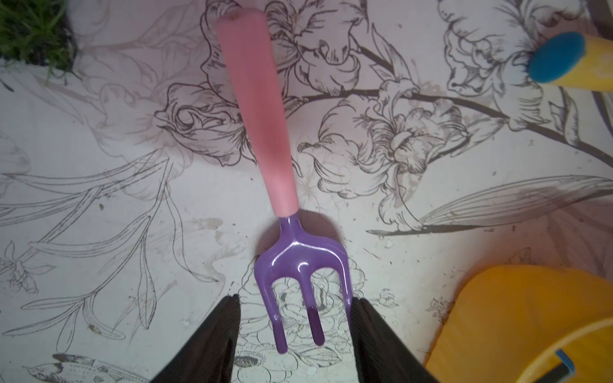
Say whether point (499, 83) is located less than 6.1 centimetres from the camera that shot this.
No.

